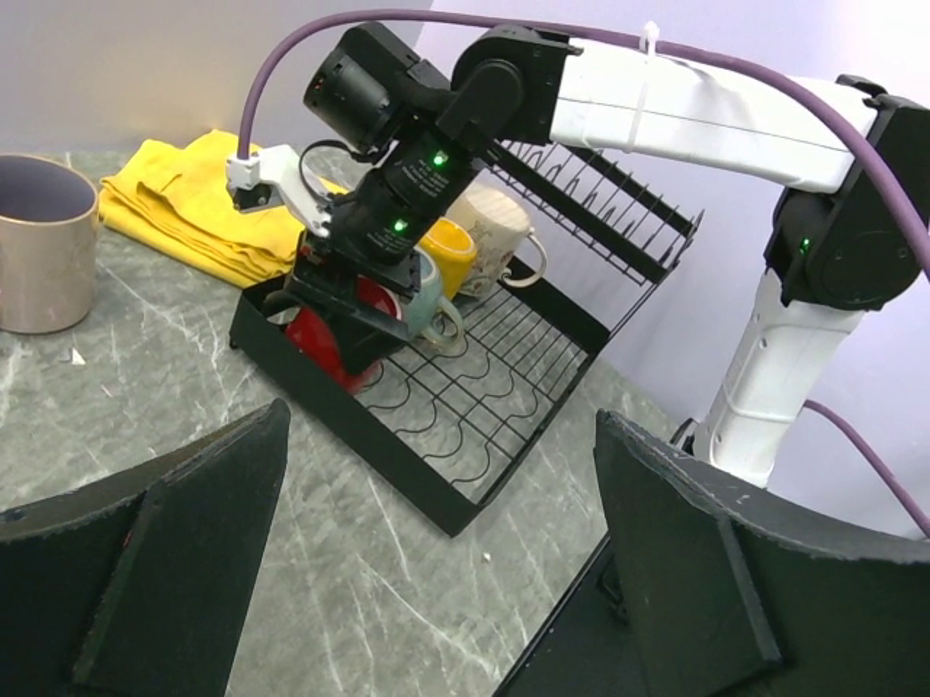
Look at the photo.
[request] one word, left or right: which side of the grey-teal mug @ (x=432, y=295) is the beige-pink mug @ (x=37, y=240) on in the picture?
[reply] left
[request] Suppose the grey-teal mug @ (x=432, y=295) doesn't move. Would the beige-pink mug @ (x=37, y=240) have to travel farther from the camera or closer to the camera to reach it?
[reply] farther
